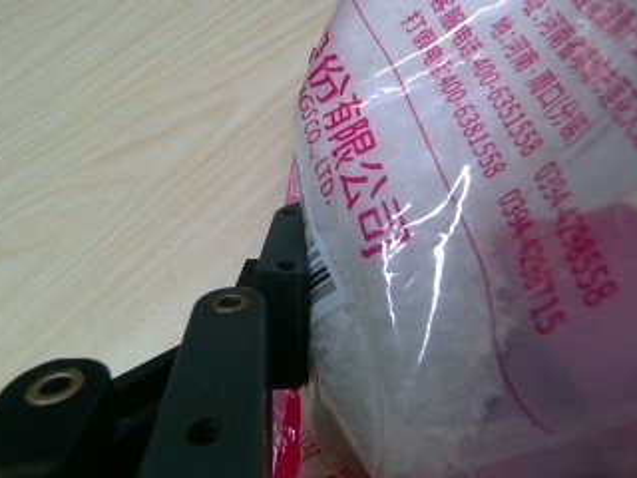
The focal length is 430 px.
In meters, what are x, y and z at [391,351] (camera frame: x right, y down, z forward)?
(0.013, 0.020, 0.077)

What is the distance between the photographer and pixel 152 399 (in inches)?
2.57

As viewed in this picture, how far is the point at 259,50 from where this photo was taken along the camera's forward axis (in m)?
0.221

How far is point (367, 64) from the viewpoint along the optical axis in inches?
4.26

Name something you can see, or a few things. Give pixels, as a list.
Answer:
- bag [522,200]

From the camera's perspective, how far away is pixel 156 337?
149 millimetres

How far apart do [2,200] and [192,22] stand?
131 millimetres

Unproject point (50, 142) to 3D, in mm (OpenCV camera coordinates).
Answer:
(-122, -44, 205)

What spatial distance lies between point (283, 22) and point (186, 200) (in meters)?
0.118

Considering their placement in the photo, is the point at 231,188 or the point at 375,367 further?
the point at 231,188

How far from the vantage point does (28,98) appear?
0.731ft

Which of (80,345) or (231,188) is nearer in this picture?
(80,345)

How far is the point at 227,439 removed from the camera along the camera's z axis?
0.046m

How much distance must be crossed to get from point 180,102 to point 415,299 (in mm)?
170

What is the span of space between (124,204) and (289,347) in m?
0.129

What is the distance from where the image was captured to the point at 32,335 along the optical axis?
0.509 feet

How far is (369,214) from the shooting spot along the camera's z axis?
3.48 inches
